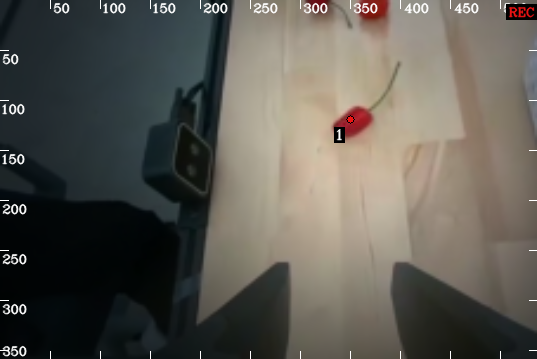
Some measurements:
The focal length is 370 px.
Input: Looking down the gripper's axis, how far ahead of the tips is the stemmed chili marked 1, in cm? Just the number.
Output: 19.2
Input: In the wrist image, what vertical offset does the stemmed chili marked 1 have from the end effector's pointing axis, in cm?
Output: up by 2.1
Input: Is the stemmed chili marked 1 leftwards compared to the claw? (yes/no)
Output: no
